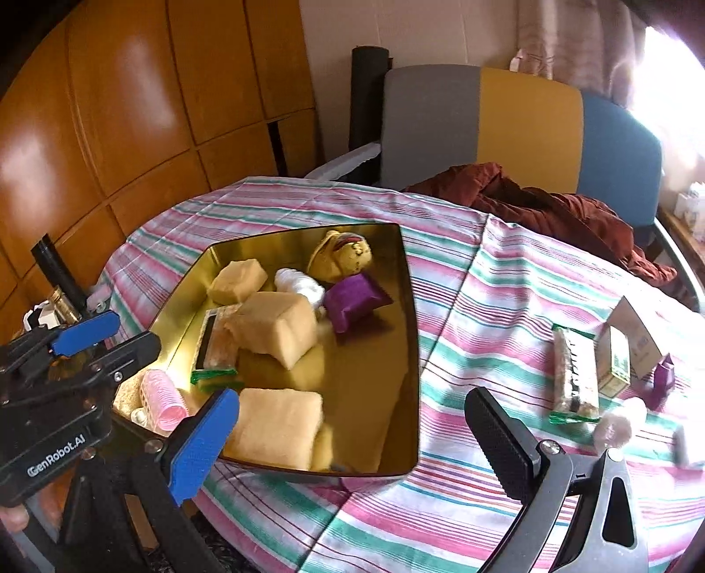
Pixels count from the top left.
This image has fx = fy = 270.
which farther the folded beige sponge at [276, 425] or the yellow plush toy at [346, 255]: The yellow plush toy.
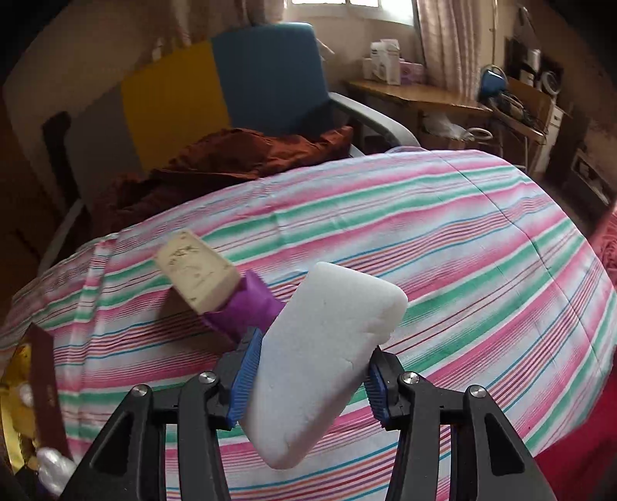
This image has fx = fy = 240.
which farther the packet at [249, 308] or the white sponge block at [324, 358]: The packet.
